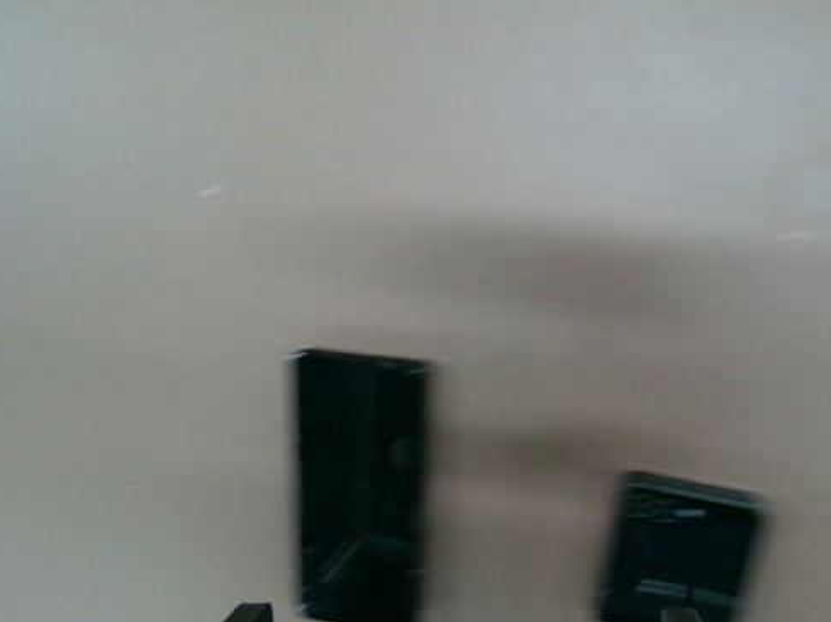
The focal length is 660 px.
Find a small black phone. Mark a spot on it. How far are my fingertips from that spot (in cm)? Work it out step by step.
Where the fingertips would meet: pixel (469, 621), depth ≈ 16.4 cm
Small black phone: pixel (680, 558), depth ≈ 32.3 cm
Forward = object depth - fingertip depth = 32.3 - 16.4 = 15.9 cm
Right of the fingertips ≈ 9.4 cm
Down from the fingertips ≈ 2.9 cm
Straight-line distance = √(forward² + right² + down²) = √(15.9² + 9.4² + 2.9²) = 18.7 cm
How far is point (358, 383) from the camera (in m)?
0.33
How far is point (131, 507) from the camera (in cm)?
38.1
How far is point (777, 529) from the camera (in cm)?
32.4
